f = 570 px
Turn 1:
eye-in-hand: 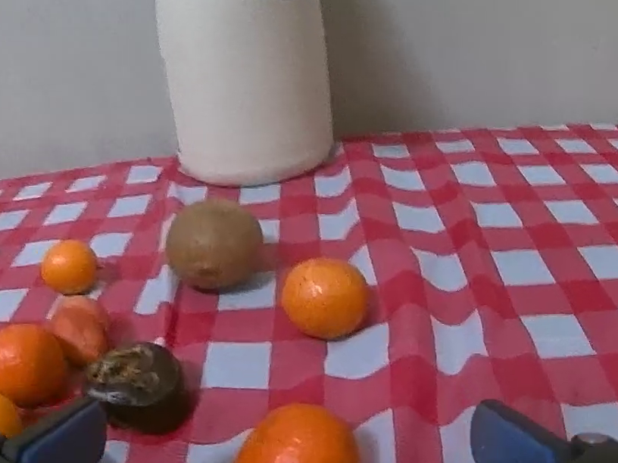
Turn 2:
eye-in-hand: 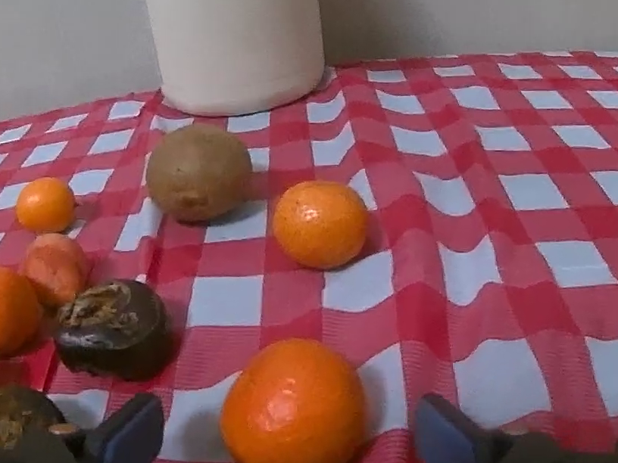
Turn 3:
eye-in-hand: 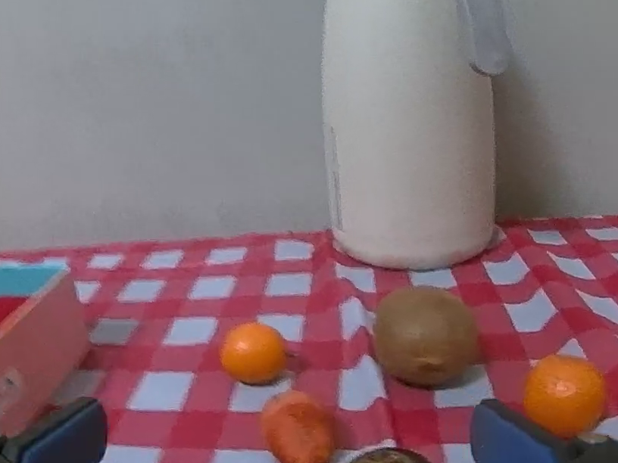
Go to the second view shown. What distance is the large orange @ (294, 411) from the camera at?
13.7 cm
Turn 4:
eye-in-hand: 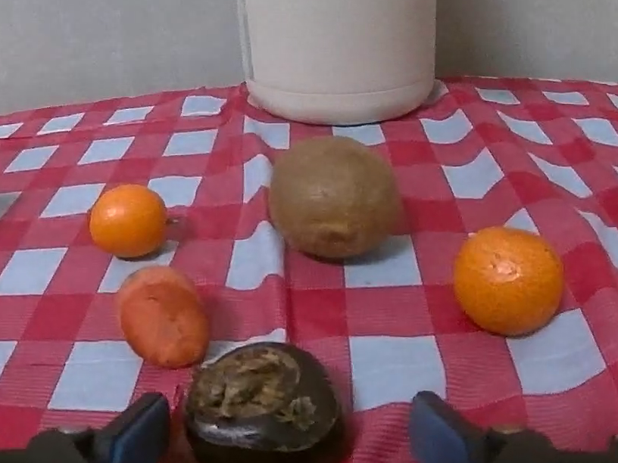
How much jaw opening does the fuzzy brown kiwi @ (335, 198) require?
5.1 cm
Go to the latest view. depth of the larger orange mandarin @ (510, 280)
16.7 cm
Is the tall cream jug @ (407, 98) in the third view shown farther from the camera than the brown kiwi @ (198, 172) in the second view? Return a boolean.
true
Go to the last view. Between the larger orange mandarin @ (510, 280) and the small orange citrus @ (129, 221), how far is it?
14.6 cm
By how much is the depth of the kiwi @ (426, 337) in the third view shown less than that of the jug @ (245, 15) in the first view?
9.3 cm
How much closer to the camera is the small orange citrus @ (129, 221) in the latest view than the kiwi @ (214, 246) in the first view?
5.9 cm
